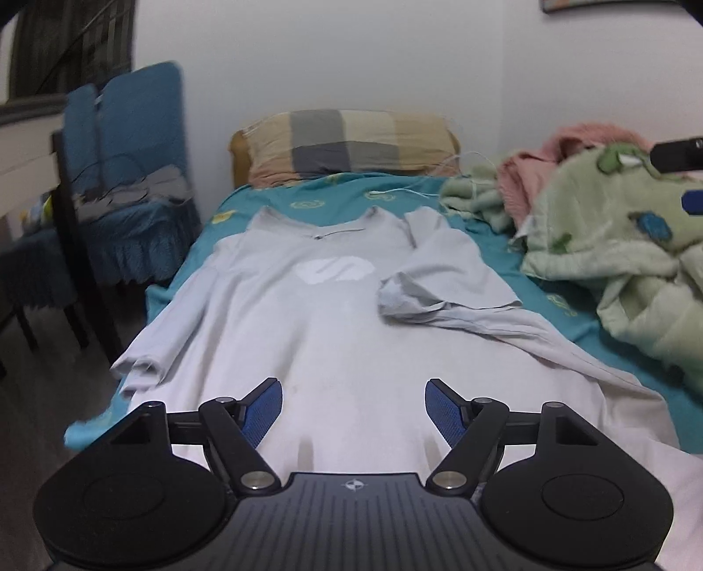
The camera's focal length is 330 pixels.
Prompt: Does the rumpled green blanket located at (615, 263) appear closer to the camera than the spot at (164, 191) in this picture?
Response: yes

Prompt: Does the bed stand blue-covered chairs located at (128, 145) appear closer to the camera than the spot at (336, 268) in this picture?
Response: no

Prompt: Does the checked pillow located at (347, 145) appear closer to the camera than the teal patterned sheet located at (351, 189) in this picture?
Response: no

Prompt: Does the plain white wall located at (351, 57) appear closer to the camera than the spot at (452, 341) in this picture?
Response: no

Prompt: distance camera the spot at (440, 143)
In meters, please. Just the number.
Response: 0.990

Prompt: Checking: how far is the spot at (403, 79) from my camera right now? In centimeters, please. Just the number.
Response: 102.2

